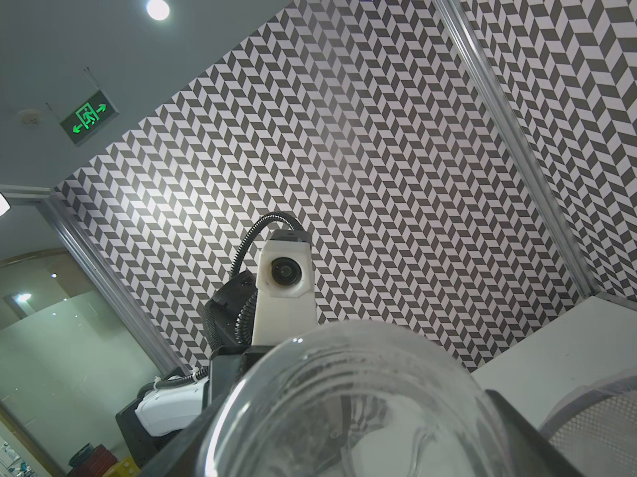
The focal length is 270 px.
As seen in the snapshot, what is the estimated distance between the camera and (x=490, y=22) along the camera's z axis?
1.654 feet

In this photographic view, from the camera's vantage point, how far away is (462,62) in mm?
585

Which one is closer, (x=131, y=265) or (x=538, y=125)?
(x=538, y=125)

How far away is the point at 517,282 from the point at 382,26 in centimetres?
64.4

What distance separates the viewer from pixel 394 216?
633mm

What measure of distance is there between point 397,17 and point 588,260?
0.67 metres

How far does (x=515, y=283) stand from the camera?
63.2cm

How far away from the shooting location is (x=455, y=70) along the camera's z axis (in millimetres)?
588

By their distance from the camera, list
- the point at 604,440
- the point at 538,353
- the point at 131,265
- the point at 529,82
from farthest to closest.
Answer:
the point at 131,265, the point at 538,353, the point at 529,82, the point at 604,440

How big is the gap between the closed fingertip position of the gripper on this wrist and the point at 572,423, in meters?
0.23

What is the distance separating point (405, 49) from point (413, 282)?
50.0 cm

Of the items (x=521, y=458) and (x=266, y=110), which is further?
(x=266, y=110)

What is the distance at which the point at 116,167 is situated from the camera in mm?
661

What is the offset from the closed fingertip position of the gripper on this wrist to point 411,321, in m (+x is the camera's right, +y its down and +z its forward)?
(0.232, 0.145, 0.567)

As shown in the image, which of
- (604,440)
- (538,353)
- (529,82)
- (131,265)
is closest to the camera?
(604,440)

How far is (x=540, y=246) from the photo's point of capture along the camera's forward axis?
61.7 centimetres

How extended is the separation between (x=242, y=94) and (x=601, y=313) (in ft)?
2.99

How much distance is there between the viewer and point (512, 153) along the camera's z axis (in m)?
0.58

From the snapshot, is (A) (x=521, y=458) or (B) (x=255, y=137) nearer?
(A) (x=521, y=458)

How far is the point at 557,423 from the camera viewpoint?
0.20 metres

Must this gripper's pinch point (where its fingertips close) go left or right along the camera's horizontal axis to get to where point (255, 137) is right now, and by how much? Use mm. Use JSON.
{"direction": "left", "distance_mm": 148}

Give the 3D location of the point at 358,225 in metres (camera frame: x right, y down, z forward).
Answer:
(0.100, -0.027, 0.640)

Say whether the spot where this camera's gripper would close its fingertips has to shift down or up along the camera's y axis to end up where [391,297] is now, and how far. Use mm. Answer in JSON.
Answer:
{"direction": "down", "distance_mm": 86}

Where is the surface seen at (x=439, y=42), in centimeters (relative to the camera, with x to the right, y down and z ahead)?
(26.8, -40.5, 58.5)

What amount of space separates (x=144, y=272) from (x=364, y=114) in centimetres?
64.3

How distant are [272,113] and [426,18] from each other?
0.39m

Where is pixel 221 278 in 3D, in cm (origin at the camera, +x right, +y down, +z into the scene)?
(-23.5, 9.3, 67.1)
